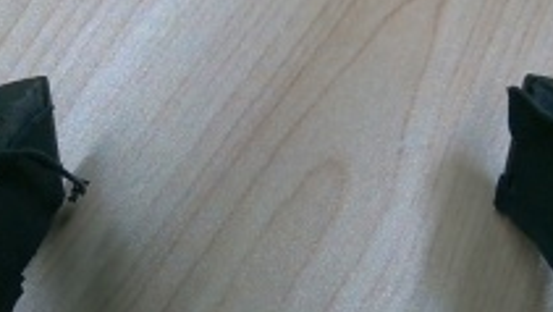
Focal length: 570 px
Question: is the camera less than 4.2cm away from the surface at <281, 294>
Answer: No

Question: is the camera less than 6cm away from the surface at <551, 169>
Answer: No

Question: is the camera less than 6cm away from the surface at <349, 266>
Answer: No

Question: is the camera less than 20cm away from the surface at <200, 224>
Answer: Yes

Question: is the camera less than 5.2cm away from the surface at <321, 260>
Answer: No

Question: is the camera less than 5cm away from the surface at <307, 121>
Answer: No

